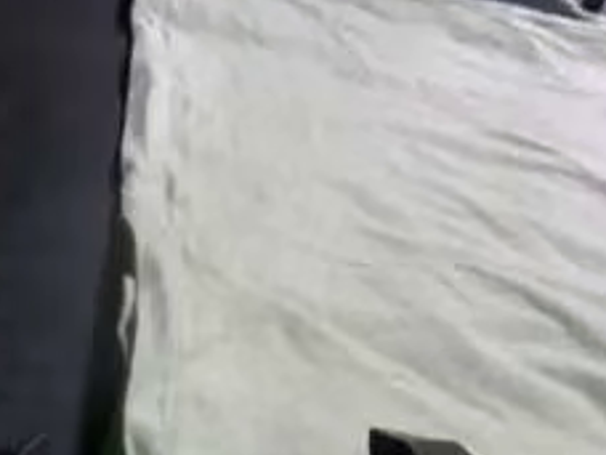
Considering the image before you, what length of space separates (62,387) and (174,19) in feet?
0.924

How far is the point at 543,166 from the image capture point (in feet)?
1.454

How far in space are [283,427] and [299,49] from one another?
0.899 feet

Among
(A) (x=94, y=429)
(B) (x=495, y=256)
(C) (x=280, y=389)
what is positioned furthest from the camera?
(B) (x=495, y=256)

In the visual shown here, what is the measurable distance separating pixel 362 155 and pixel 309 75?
8.0 centimetres

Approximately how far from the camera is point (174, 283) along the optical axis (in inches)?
11.45

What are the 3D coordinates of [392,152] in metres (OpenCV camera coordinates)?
(0.039, -0.034, 0.414)

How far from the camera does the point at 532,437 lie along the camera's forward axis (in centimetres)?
29.1

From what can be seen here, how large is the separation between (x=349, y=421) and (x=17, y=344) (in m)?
0.105

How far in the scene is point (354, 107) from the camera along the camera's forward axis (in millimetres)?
447

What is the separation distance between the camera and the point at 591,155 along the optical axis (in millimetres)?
469

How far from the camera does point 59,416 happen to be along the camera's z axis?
9.27 inches

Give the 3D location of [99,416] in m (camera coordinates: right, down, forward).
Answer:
(-0.058, 0.053, 0.240)

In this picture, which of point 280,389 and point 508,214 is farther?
point 508,214

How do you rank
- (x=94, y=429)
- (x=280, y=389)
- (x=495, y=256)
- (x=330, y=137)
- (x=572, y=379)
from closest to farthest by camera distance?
1. (x=94, y=429)
2. (x=280, y=389)
3. (x=572, y=379)
4. (x=495, y=256)
5. (x=330, y=137)

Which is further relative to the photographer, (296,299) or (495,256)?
(495,256)

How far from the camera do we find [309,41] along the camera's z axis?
0.503 metres

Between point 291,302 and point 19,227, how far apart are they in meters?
0.098

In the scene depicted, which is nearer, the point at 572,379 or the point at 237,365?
the point at 237,365

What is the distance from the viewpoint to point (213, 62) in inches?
17.67

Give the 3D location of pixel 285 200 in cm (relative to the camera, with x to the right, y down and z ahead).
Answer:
(-0.8, -1.1, 35.6)

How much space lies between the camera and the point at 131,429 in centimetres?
22.9

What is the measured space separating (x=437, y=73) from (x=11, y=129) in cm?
25.9
